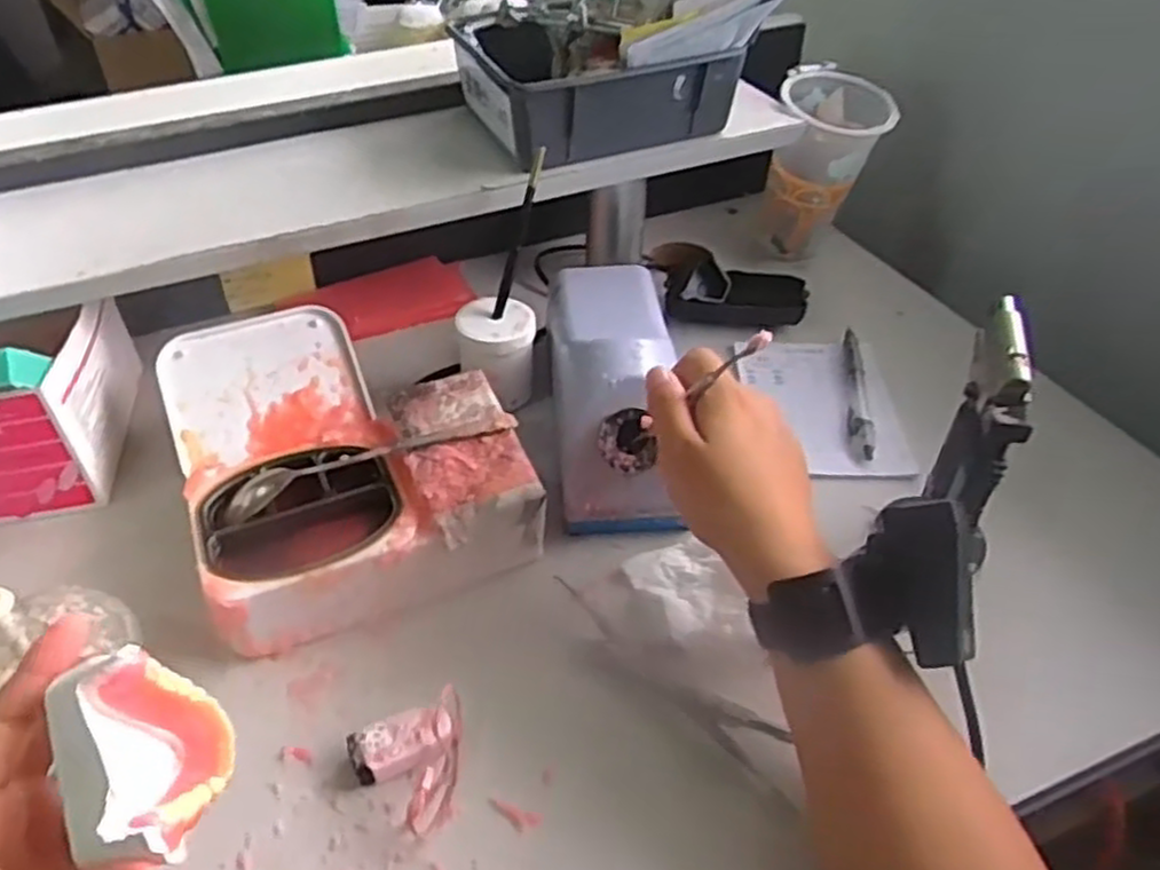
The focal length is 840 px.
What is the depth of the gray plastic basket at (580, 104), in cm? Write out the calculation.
Opposite edges: (462, 94), (734, 94)
True size across the line of sight ~ 20.5 cm
Size in pixels = 734 - 462 = 272 px
Depth = focal length * true size / size in pixels = 840 * 20.5 / 272 = 63.3 cm
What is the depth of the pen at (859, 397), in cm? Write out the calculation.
Opposite edges: (849, 327), (865, 463)
True size across the line of sight ~ 9.9 cm
Size in pixels = sqrt((865 - 849)**2 + (463 - 327)**2) = 137 px
Depth = focal length * true size / size in pixels = 840 * 9.9 / 137 = 60.7 cm
